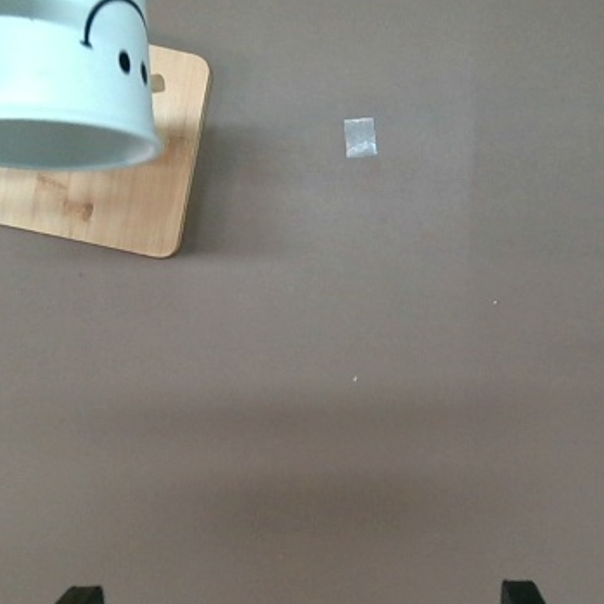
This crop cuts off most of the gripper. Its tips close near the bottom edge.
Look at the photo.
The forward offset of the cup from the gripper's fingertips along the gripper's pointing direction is 10 centimeters.
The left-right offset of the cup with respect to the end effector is 11 centimeters left.
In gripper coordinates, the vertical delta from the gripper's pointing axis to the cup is 16 centimeters up.
